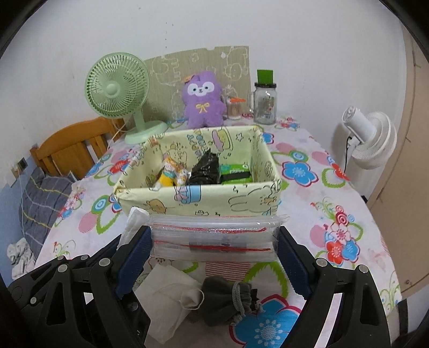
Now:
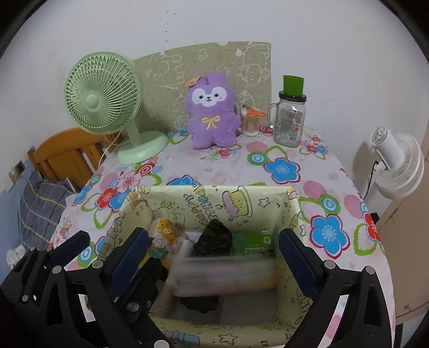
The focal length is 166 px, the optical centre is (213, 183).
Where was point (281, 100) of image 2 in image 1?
[256, 89]
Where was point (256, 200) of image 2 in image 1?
[233, 135]
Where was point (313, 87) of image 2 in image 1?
[286, 79]
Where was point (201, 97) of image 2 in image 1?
[194, 89]
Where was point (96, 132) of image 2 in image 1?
[110, 116]
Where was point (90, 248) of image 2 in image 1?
[104, 200]
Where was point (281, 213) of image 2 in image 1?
[252, 146]
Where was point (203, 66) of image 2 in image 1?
[196, 66]
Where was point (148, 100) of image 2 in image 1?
[150, 95]
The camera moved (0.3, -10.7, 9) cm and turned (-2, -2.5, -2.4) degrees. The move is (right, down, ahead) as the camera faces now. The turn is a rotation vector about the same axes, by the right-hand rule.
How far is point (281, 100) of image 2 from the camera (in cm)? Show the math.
Match in image 1: (256, 89)
Lens distortion: too large to triangulate
Depth by eye ≈ 34.2 cm
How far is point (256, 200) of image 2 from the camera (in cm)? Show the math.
Match in image 1: (233, 135)
Lens distortion: small
With the camera's turn undone = (233, 135) rotated by (2, 2.5, 2.4) degrees = (243, 129)
Parallax in y = 129 - 200 = -71 px
Pixels from centre = 129 - 183 = -54 px
Depth = (focal length · move down - pixels from centre · move ahead) / parallax = (166 · (-10.7) - (-54) · 9) / (-71) = (-1776.2 - (-486)) / (-71) = -1290.2 / (-71) = 18.2 cm
